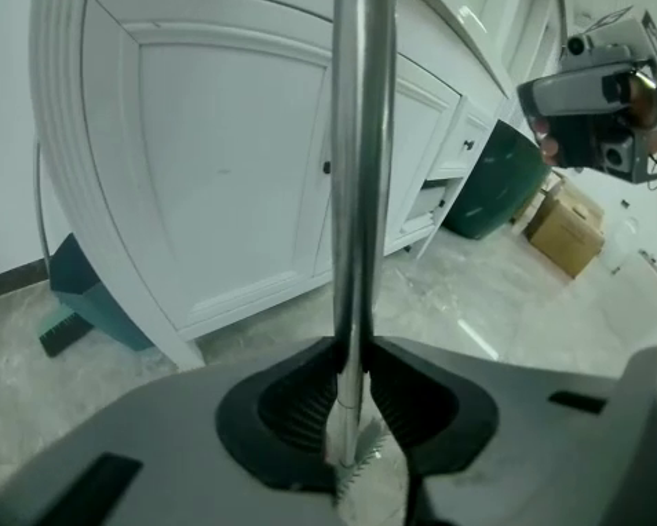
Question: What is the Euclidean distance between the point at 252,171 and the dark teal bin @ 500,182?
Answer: 1.128 m.

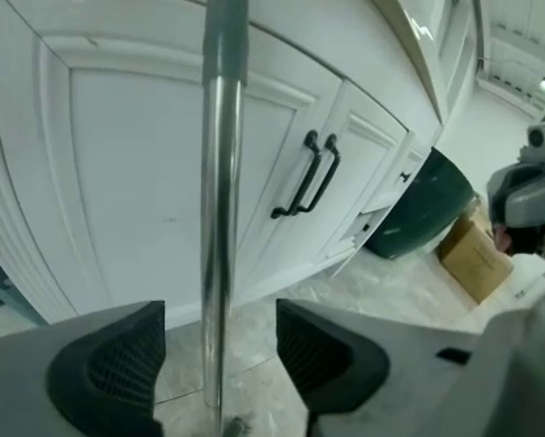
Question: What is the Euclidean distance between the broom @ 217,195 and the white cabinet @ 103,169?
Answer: 0.101 m.

